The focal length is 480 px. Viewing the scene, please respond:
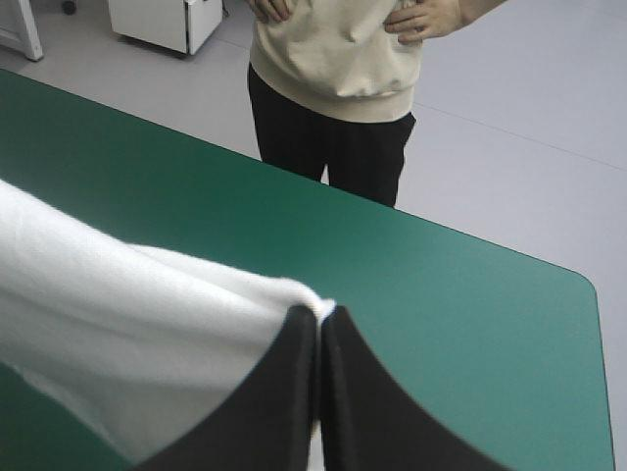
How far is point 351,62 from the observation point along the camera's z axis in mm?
824

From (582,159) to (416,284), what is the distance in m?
1.74

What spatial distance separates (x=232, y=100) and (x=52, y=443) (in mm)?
1745

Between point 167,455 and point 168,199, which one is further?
point 168,199

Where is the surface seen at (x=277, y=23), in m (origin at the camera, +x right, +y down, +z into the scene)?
(-0.059, -0.322, 0.826)

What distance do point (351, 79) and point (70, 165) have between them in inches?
18.85

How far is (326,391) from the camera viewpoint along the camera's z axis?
94 millimetres

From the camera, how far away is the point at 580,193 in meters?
1.93

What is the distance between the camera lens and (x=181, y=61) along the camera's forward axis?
2213 millimetres

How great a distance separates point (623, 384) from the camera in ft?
4.58

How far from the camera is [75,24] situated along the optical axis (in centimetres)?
227.2

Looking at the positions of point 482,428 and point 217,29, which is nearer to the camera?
point 482,428

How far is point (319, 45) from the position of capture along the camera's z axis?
0.82 m

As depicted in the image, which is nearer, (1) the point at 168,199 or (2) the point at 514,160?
(1) the point at 168,199

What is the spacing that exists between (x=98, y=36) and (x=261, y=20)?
171.2 cm

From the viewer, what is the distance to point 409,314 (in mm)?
665

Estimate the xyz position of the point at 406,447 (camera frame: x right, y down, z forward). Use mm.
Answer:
(12, 31, 64)
